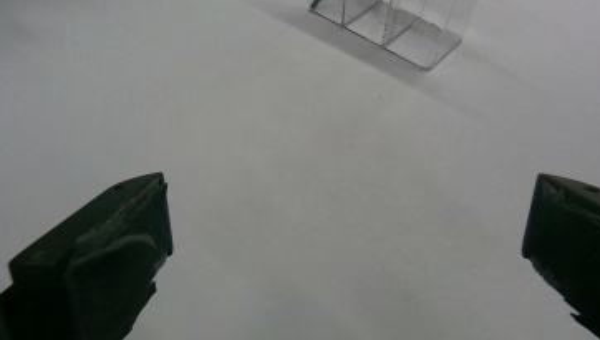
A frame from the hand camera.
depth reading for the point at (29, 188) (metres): 0.222
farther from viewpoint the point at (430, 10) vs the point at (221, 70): point at (221, 70)
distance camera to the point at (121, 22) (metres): 0.317
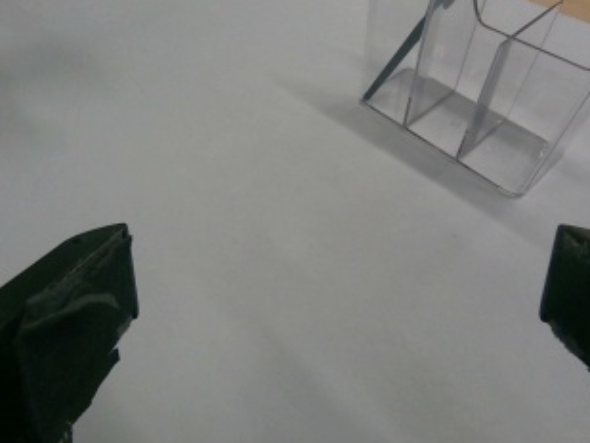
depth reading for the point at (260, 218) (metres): 0.240
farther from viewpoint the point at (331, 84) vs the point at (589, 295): point at (331, 84)
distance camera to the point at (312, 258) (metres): 0.223
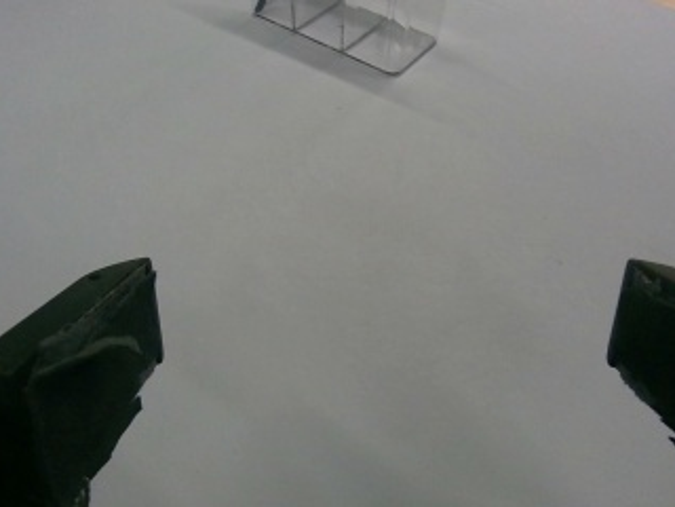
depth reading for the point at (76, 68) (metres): 0.292
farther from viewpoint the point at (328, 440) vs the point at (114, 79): point at (114, 79)
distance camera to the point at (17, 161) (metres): 0.245
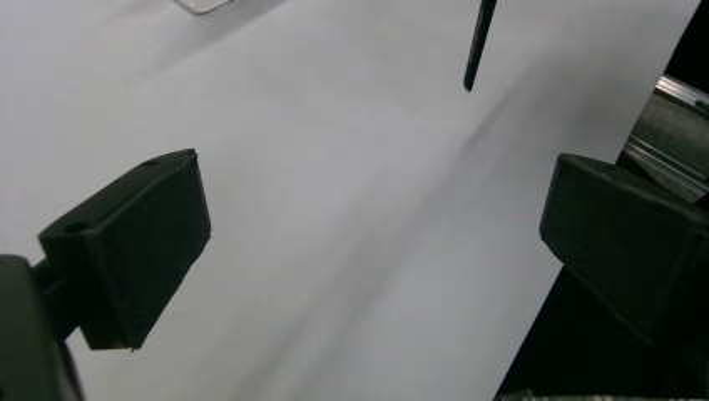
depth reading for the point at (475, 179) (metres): 0.220
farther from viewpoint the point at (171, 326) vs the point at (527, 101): point at (527, 101)
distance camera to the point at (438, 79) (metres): 0.261
